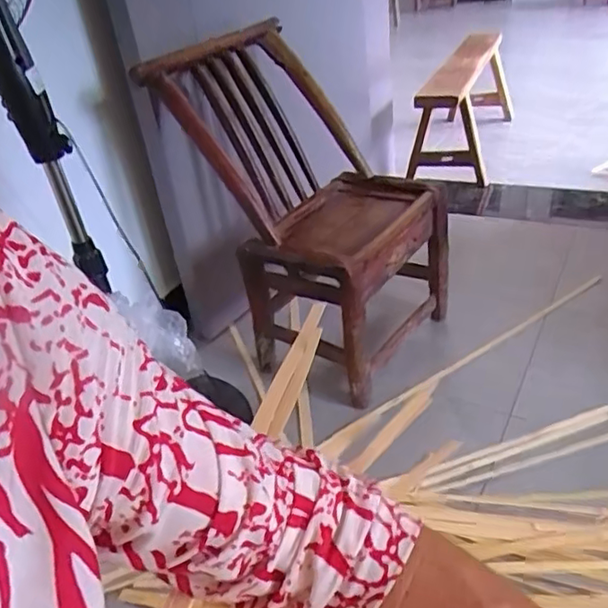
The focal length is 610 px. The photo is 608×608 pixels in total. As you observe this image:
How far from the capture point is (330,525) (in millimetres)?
309

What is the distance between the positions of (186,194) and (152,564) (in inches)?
41.34

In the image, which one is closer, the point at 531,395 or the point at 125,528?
the point at 125,528

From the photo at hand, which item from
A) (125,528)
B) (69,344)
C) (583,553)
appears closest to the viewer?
(69,344)

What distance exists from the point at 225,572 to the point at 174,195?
106.1 cm

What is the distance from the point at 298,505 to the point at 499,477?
2.577 feet

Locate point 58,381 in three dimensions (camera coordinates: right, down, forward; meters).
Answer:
(-0.087, 0.027, 0.214)

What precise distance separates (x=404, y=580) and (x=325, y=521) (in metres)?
0.05

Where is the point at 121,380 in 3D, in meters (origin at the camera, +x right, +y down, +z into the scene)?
(-0.074, 0.031, 0.246)

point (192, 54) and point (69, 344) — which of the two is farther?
point (192, 54)

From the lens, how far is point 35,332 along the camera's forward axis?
208mm

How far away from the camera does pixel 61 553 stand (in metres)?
0.23

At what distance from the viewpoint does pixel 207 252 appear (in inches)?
51.42

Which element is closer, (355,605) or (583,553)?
(355,605)

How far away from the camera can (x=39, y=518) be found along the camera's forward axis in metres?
0.23

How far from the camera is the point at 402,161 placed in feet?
8.23

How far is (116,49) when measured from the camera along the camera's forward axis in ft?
3.77

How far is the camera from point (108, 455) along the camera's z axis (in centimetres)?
24.0

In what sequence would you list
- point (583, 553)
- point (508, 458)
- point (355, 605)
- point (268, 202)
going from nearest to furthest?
1. point (355, 605)
2. point (583, 553)
3. point (508, 458)
4. point (268, 202)

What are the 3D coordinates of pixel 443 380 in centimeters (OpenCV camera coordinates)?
(28.0, 15.4, 121.5)

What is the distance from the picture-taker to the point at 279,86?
141.2cm

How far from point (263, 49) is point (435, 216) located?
1.898ft

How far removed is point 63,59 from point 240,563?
3.854 feet
